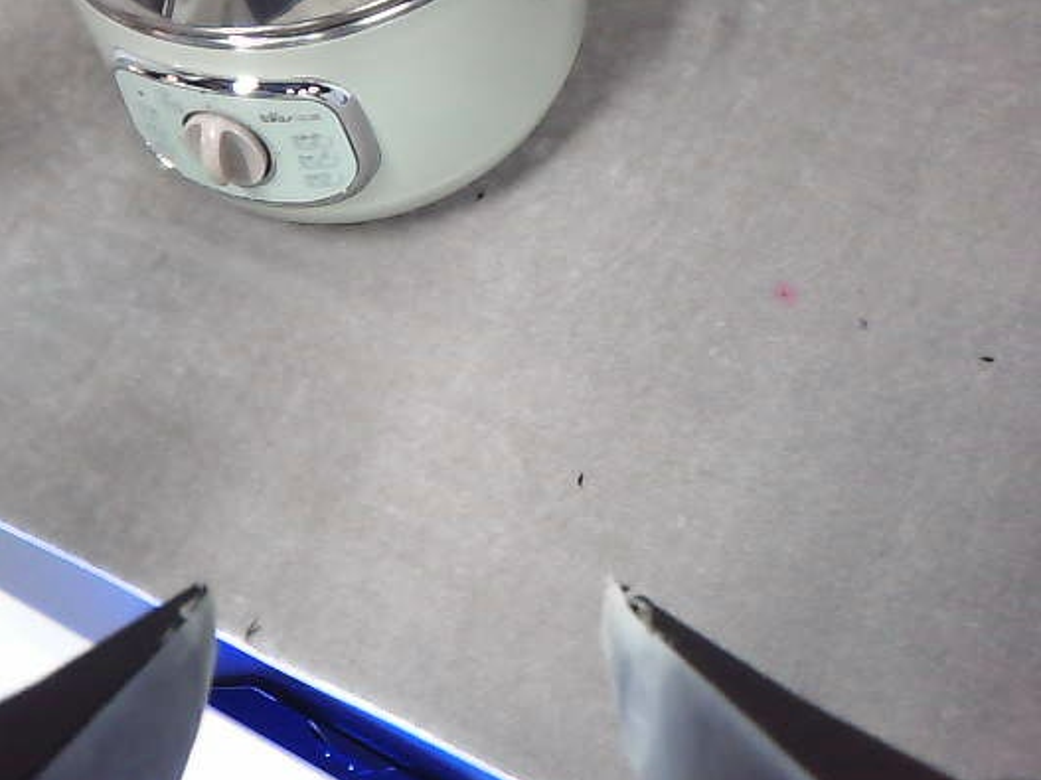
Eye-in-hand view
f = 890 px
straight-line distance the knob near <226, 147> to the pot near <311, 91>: 5.3 centimeters
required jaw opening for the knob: 3.6 centimeters
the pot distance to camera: 35.9 centimeters
